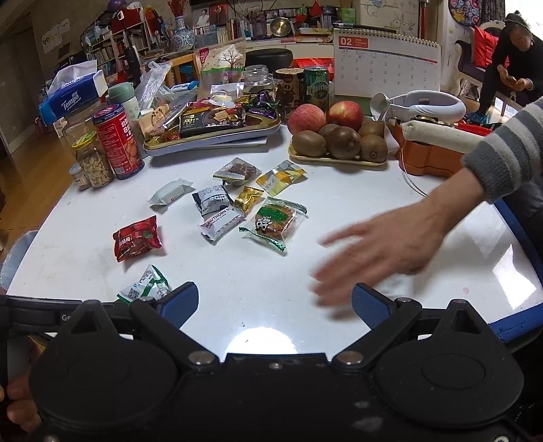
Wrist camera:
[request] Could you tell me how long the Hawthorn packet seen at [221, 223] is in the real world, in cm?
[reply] Around 6 centimeters.
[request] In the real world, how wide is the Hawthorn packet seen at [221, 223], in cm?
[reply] Around 3 centimeters.
